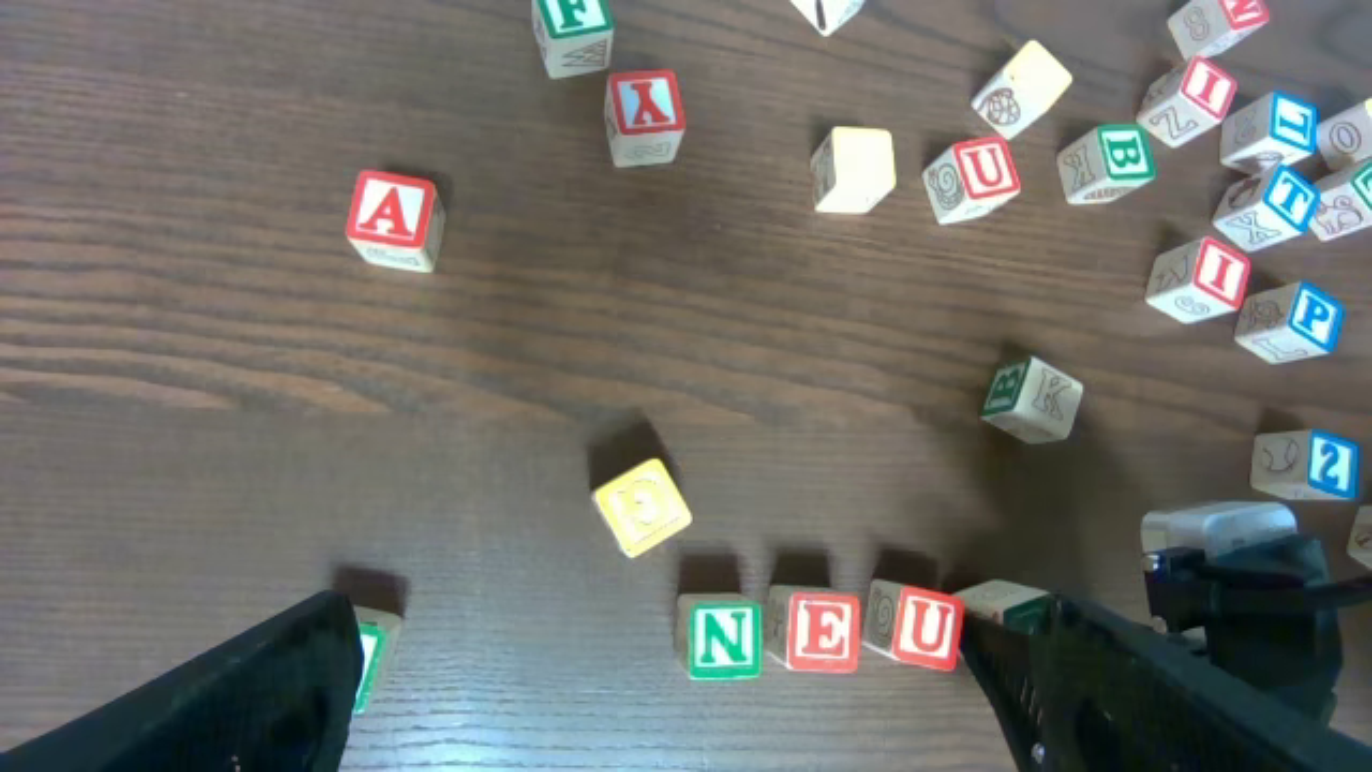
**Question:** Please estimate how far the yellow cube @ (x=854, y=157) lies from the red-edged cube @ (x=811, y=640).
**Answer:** 21.4 cm

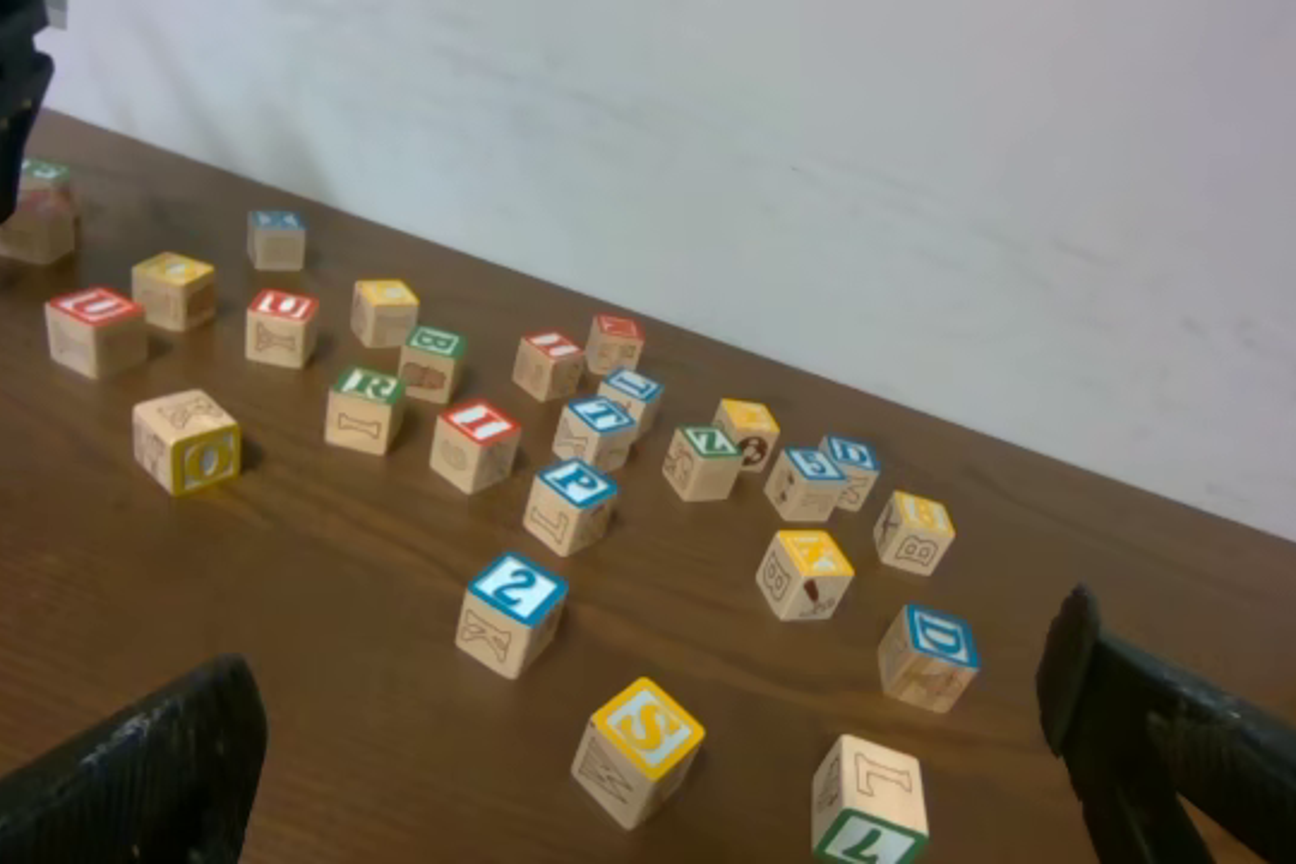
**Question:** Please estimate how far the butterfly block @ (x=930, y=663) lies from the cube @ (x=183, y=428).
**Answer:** 32.7 cm

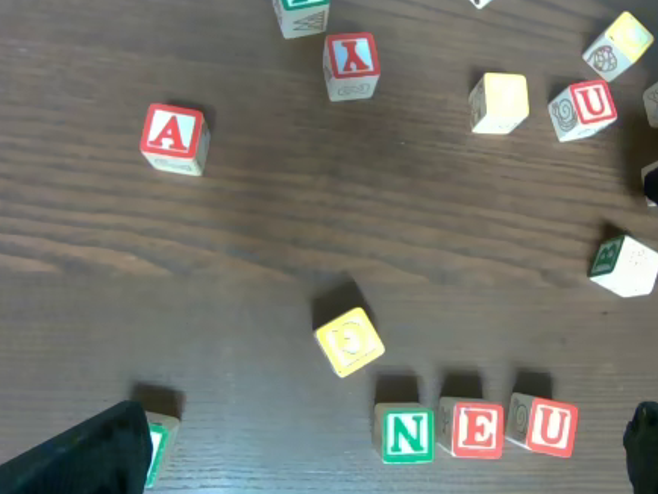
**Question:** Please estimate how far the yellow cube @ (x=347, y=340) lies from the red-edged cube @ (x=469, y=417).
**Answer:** 8.4 cm

